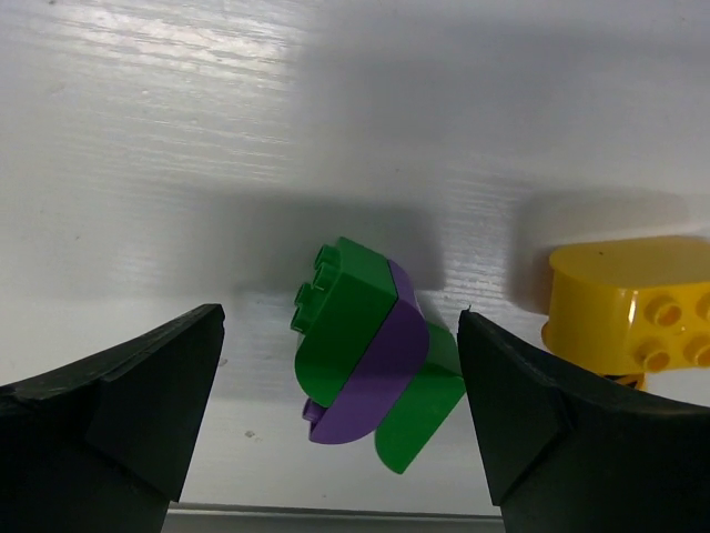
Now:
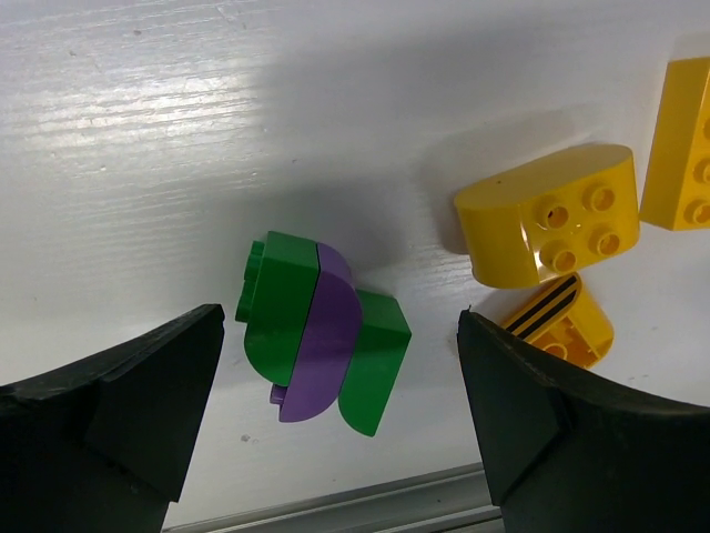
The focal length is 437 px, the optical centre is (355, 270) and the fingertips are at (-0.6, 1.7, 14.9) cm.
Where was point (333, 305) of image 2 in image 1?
[401, 335]
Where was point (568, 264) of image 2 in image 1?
[659, 364]
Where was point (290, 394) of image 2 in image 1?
[327, 416]
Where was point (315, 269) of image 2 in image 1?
[393, 295]
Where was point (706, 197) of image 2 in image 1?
out of view
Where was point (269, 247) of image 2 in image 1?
[345, 258]
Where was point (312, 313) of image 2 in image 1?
[376, 339]
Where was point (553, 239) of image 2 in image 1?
[652, 335]
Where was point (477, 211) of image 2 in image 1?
[579, 282]
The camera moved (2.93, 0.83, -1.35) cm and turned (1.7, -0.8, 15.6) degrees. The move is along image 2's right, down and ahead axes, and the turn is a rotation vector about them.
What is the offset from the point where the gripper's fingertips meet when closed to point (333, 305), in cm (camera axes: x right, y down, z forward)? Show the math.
In image 1: (401, 335)
Lens distortion: small
Corrected for the turn = (401, 335) rotated by (-1.7, 0.8, -15.6) degrees = (425, 333)
Parallax in x = 425 - 333 = 92 px
Pixels from centre = 425 - 355 = 70 px
Depth = (focal length * move right - pixels from centre * move ahead) / parallax = (437 * 2.93 - 70 * (-1.35)) / 92 = (1280.41 - (-94.5)) / 92 = 1374.91 / 92 = 14.9 cm
Right of the camera = (x - centre x) * depth / focal length = (333 - 355) * 14.9 / 437 = -0.8 cm
Down from the camera = (y - centre y) * depth / focal length = (305 - 270) * 14.9 / 437 = 1.2 cm
Offset = (right, down, depth) - fingertips = (-0.8, 1.2, 14.9) - (-0.6, 1.7, 14.9) = (-0.2, -0.5, 0.0) cm
Would the fingertips close on that exact spot? yes
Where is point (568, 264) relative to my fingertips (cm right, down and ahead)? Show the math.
In image 1: (659, 364)
Lens distortion: small
Corrected for the turn = (659, 364) rotated by (-1.7, 0.8, -15.6) degrees = (685, 291)
Parallax in x = 685 - 568 = 117 px
Pixels from centre = 685 - 355 = 330 px
Depth = (focal length * move right - pixels from centre * move ahead) / parallax = (437 * 2.93 - 330 * (-1.35)) / 117 = (1280.41 - (-445.5)) / 117 = 1725.91 / 117 = 14.8 cm
Right of the camera = (x - centre x) * depth / focal length = (568 - 355) * 14.8 / 437 = 7.2 cm
Down from the camera = (y - centre y) * depth / focal length = (264 - 270) * 14.8 / 437 = -0.2 cm
Offset = (right, down, depth) - fingertips = (7.2, -0.2, 14.8) - (-0.6, 1.7, 14.9) = (7.8, -1.9, -0.1) cm
Would the fingertips close on that exact spot? no
